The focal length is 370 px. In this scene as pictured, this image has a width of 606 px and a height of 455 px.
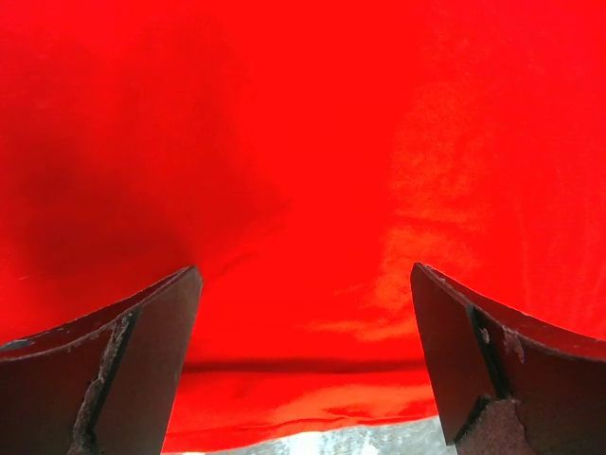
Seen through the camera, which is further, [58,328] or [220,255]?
[220,255]

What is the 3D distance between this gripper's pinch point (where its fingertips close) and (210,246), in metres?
0.041

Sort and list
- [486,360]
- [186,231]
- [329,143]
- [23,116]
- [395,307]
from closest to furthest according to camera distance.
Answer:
[486,360] < [23,116] < [186,231] < [329,143] < [395,307]

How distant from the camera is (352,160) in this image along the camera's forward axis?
179 mm

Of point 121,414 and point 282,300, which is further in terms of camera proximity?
point 282,300

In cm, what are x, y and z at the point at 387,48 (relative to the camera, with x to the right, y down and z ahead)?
(3.8, -8.5, 17.4)

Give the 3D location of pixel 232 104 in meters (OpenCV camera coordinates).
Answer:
(-0.030, -0.050, 0.148)

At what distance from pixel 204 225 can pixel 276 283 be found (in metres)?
0.044

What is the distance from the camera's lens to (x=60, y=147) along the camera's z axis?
0.123m

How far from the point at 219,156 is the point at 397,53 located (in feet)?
0.329

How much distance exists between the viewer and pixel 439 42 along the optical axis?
188 mm

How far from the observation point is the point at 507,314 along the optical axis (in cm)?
9.2

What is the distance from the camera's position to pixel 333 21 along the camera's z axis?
0.524ft

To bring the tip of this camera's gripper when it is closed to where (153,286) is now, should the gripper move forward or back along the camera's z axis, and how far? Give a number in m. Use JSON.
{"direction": "back", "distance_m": 0.032}

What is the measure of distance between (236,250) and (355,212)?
0.063 metres

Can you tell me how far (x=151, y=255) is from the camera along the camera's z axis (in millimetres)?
144

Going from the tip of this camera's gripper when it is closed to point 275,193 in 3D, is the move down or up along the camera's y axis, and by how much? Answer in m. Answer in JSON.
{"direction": "up", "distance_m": 0.034}

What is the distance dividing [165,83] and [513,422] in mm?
145

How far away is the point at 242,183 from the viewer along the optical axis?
0.512 feet

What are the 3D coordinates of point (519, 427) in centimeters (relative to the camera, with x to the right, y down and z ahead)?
(4.2, 4.0, 7.3)

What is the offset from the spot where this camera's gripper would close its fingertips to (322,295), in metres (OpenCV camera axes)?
(0.009, 0.015, 0.037)

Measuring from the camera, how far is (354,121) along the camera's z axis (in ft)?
0.573

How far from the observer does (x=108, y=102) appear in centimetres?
12.7

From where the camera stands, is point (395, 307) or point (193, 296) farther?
point (395, 307)

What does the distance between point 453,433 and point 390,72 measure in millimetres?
152

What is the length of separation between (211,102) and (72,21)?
49 millimetres

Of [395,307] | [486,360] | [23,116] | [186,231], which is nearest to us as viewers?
[486,360]
